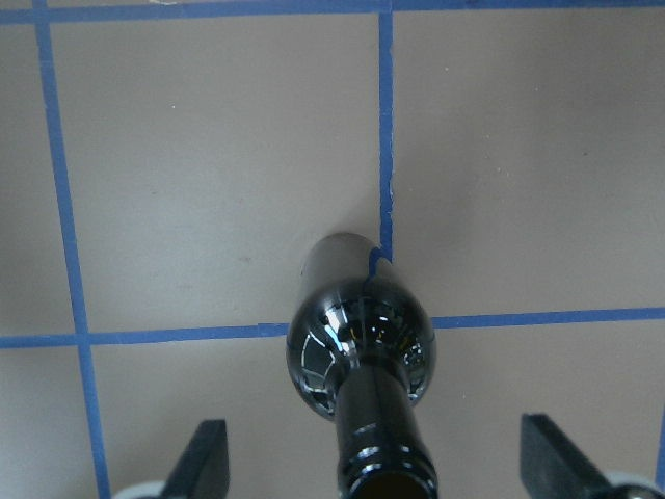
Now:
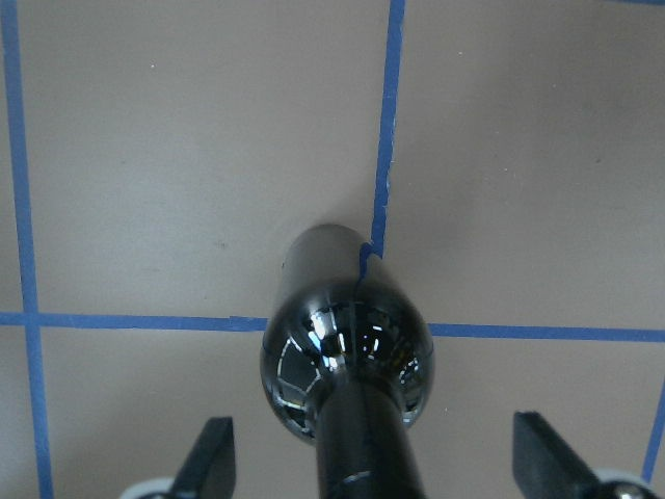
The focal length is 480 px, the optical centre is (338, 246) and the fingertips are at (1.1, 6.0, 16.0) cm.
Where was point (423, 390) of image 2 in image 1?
[426, 370]
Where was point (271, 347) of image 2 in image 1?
[294, 343]
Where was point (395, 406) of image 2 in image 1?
[400, 384]
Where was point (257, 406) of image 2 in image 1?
[288, 404]
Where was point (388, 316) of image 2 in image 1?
[392, 308]
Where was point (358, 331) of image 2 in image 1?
[367, 322]
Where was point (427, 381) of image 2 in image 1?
[430, 363]
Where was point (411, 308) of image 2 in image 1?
[413, 300]
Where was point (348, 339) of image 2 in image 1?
[358, 328]
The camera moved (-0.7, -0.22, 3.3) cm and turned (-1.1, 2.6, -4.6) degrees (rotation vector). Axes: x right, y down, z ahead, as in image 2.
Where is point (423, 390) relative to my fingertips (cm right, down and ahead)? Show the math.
In image 1: (426, 370)
Lens distortion: small
Without the rotation = (426, 370) rotated by (1.1, -2.6, 4.6) degrees = (394, 365)
Shift in x = 394 - 423 = -29 px
Pixels from centre = 394 - 338 = 56 px
Depth = (focal length * move right - pixels from centre * move ahead) / shift = (480 * (-0.7) - 56 * 3.3) / (-29) = (-336 - 184.8) / (-29) = -520.8 / (-29) = 18.0 cm
Right of the camera = (x - centre x) * depth / focal length = (423 - 338) * 18.0 / 480 = 3.2 cm
Down from the camera = (y - centre y) * depth / focal length = (390 - 246) * 18.0 / 480 = 5.4 cm
From the fingertips = (right, down, depth) - fingertips = (3.2, 5.4, 18.0) - (1.1, 6.0, 16.0) = (2.1, -0.6, 2.0) cm
If I closed now, would that point be between the fingertips? no
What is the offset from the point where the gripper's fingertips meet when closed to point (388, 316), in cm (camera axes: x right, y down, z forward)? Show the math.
In image 1: (392, 308)
Lens distortion: small
Without the rotation = (392, 308) rotated by (1.1, -2.6, 4.6) degrees = (365, 302)
Shift in x = 365 - 388 = -23 px
Pixels from centre = 365 - 338 = 27 px
Depth = (focal length * move right - pixels from centre * move ahead) / shift = (480 * (-0.7) - 27 * 3.3) / (-23) = (-336 - 89.1) / (-23) = -425.1 / (-23) = 18.5 cm
Right of the camera = (x - centre x) * depth / focal length = (388 - 338) * 18.5 / 480 = 1.9 cm
Down from the camera = (y - centre y) * depth / focal length = (316 - 246) * 18.5 / 480 = 2.7 cm
From the fingertips = (right, down, depth) - fingertips = (1.9, 2.7, 18.5) - (1.1, 6.0, 16.0) = (0.8, -3.3, 2.5) cm
If I closed now, would that point be between the fingertips? no
